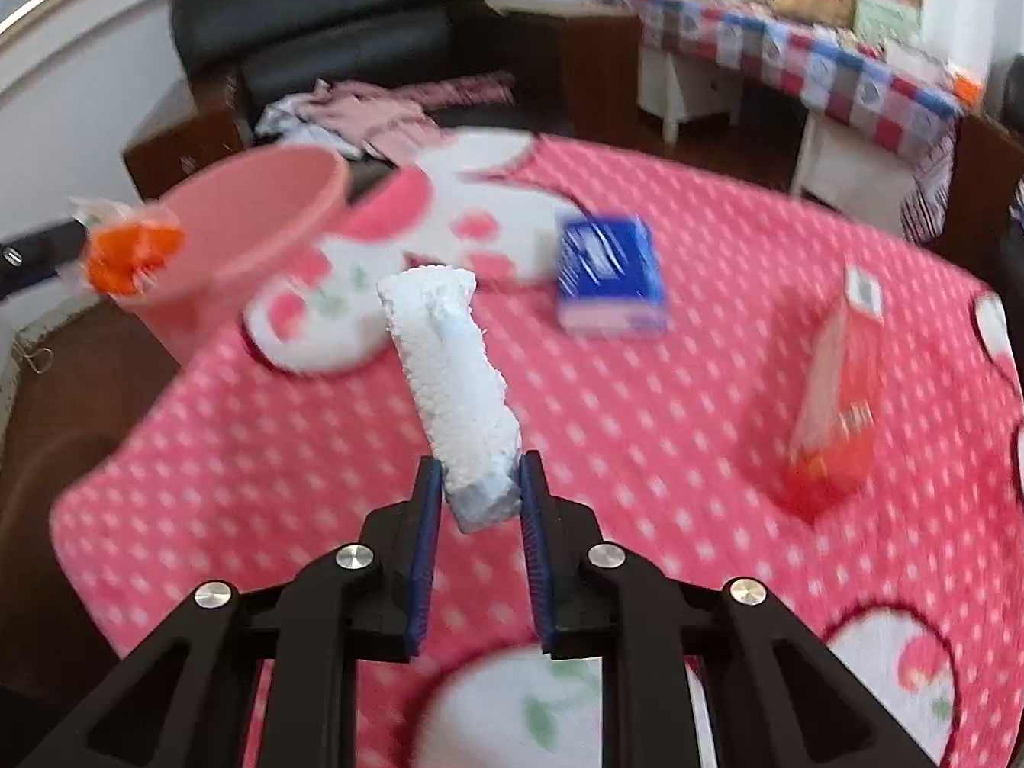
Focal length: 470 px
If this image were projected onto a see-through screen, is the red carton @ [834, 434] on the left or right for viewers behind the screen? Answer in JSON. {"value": "left"}
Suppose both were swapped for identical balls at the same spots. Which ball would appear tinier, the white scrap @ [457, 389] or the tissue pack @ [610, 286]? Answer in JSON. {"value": "the tissue pack"}
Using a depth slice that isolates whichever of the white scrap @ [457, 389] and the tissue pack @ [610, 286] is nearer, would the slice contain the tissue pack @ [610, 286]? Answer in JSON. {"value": "no"}
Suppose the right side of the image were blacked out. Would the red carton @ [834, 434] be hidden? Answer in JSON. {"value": "yes"}
